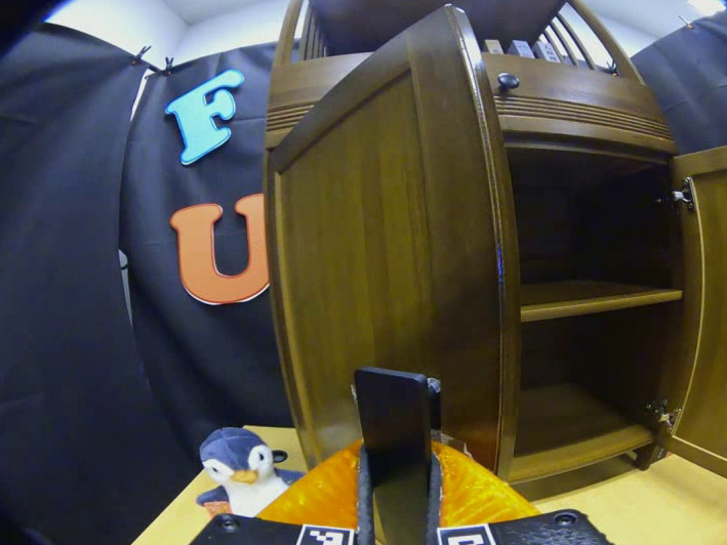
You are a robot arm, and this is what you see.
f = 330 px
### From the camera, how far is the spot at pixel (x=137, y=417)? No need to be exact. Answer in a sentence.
In camera coordinates, the spot at pixel (x=137, y=417) has a depth of 62 cm.

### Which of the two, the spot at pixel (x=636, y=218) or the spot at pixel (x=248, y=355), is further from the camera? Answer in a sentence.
In terms of distance to the camera, between the spot at pixel (x=636, y=218) and the spot at pixel (x=248, y=355) the larger belongs to the spot at pixel (x=248, y=355).

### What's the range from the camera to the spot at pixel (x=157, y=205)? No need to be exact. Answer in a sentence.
From the viewpoint of this photo, the spot at pixel (x=157, y=205) is 75 cm away.

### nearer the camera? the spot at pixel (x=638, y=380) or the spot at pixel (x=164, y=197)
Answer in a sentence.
In the comparison between the spot at pixel (x=638, y=380) and the spot at pixel (x=164, y=197), the closer to the camera is the spot at pixel (x=638, y=380).

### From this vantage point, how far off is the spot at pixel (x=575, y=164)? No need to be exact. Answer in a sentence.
The distance between the camera and the spot at pixel (x=575, y=164) comes out to 35 cm.

